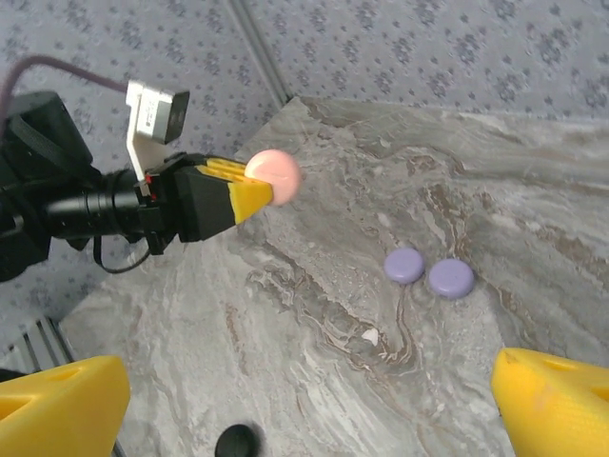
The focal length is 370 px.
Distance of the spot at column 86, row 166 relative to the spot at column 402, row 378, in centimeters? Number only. 36.0
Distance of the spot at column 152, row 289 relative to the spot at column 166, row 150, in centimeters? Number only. 39.7
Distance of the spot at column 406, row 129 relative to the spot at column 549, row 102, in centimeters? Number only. 21.4
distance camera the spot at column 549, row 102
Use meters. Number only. 0.545
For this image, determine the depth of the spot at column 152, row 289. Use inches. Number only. 25.4
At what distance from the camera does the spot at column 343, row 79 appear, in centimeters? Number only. 79.3
